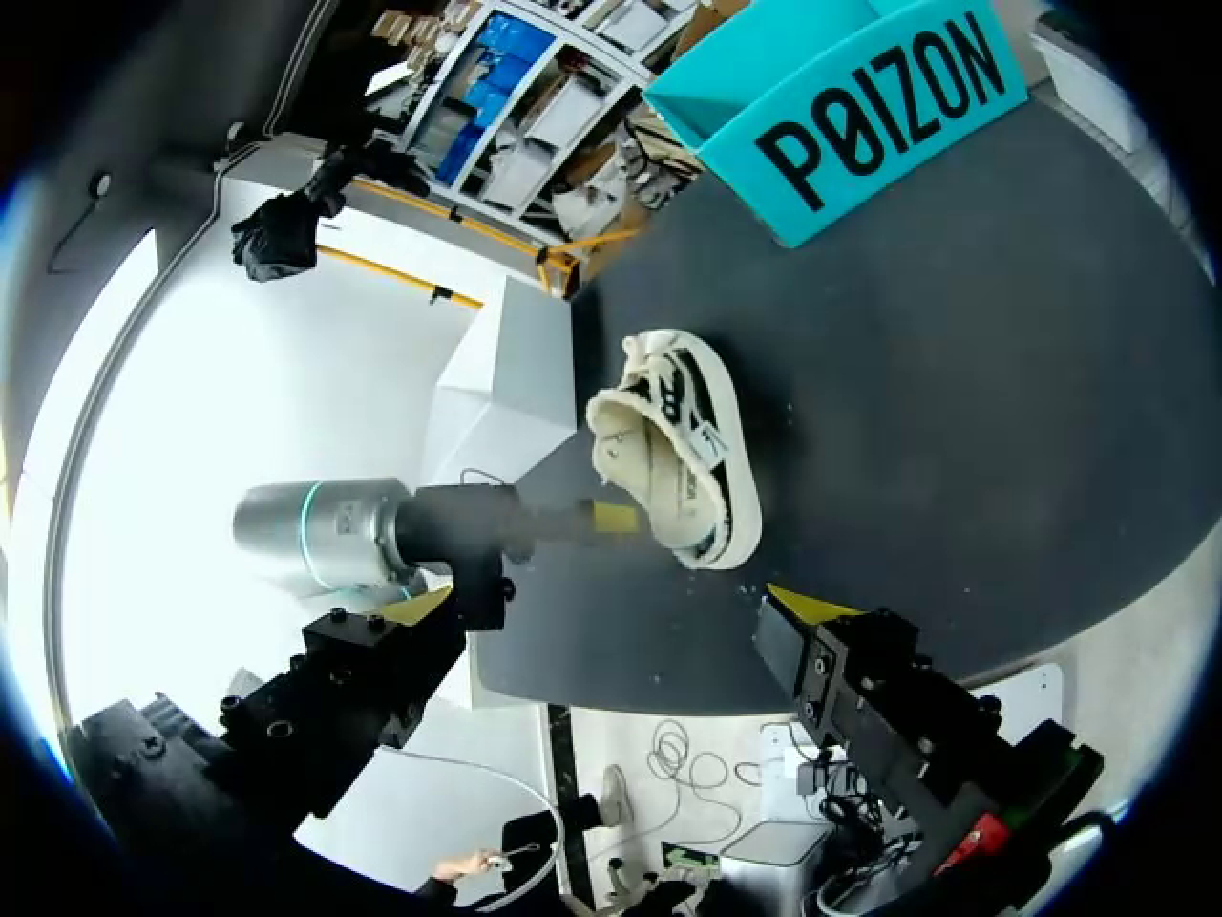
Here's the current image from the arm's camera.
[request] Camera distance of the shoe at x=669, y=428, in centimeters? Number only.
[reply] 31.2
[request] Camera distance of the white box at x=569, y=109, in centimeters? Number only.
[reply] 147.8
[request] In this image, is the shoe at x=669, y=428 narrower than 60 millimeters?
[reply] No.
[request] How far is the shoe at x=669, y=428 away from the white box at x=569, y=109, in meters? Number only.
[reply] 2.096
